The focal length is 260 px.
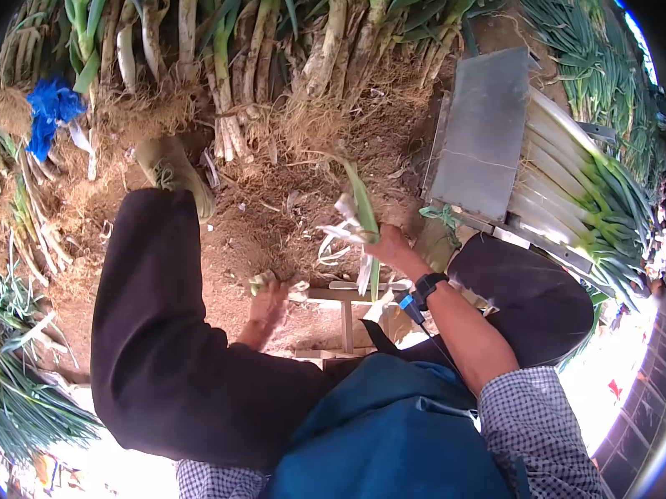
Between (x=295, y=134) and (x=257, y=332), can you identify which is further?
(x=257, y=332)

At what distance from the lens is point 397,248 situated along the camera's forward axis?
1.557ft

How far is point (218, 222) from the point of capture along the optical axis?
518mm

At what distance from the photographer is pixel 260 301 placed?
1.723ft

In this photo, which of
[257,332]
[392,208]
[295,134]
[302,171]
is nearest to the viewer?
[295,134]

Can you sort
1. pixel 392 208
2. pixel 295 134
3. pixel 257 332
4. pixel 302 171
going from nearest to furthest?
pixel 295 134 < pixel 257 332 < pixel 302 171 < pixel 392 208

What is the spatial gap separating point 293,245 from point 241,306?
21.0cm

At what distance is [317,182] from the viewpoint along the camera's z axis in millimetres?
539

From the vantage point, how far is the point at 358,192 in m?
0.51

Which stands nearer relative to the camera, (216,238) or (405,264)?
(405,264)

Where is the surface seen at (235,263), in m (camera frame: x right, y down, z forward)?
(-0.226, 0.031, 0.567)

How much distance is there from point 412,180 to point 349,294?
0.34 meters

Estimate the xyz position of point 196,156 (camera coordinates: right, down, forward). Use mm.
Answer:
(-276, -193, 447)

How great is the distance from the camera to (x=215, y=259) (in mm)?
547

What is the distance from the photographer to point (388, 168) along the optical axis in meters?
0.58

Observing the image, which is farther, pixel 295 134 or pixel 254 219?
pixel 254 219

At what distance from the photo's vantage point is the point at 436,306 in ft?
1.28

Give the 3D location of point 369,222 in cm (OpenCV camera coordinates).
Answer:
(7.4, -5.5, 51.1)

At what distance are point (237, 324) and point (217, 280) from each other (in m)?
0.14

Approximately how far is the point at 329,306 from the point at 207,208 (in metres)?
0.40

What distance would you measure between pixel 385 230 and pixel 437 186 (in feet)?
0.47

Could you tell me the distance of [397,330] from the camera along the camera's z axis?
801 mm

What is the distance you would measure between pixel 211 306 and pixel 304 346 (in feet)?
0.98
